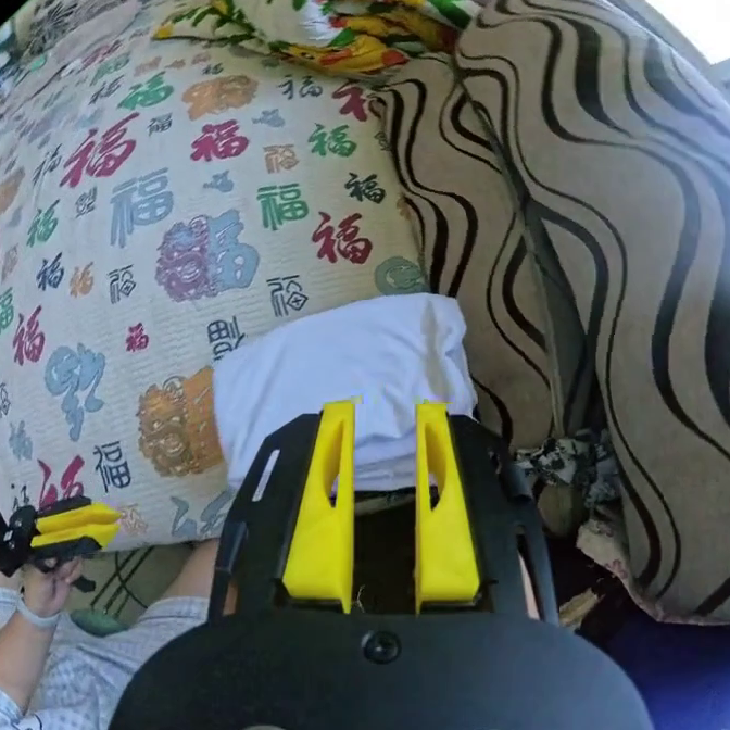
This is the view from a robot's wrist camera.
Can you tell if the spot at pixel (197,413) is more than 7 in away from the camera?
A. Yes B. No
A.
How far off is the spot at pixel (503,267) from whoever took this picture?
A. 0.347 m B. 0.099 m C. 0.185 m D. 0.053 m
A.
